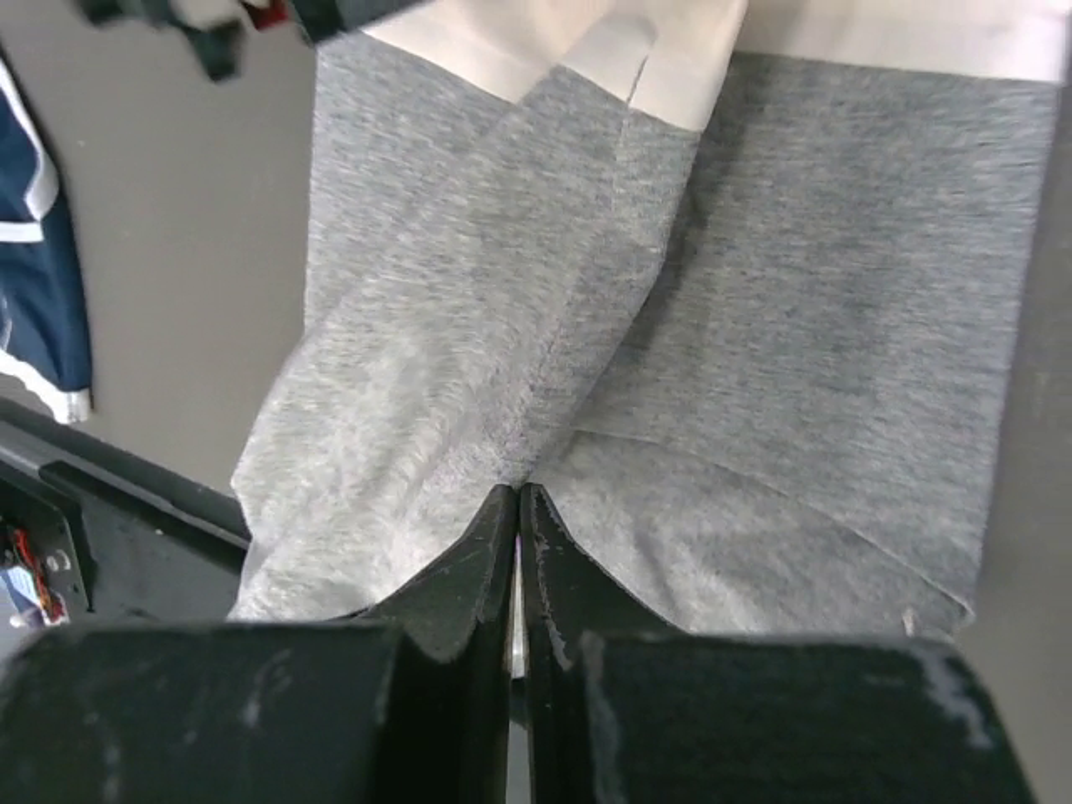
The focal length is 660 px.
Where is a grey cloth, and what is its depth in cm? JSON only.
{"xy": [773, 464], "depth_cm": 15.0}
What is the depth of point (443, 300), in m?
0.183
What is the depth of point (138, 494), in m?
0.346
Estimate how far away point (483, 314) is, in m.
0.178
